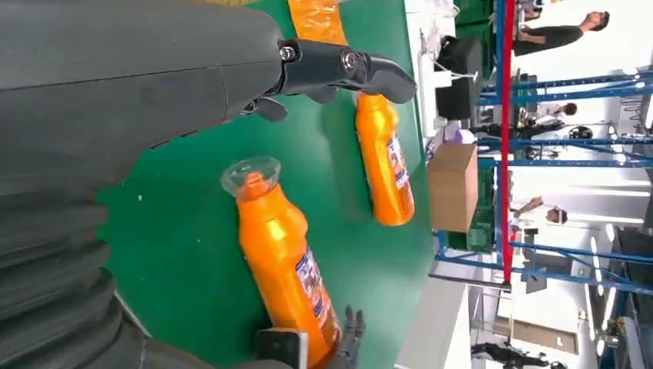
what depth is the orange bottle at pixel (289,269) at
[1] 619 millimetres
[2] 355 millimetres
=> 2
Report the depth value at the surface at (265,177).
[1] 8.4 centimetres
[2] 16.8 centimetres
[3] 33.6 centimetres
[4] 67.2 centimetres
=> 3
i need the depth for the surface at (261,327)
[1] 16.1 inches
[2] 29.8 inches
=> 1
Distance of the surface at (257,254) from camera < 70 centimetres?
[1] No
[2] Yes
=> 2
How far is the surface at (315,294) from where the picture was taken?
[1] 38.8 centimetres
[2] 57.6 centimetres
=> 1
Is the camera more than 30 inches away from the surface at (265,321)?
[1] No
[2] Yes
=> 1
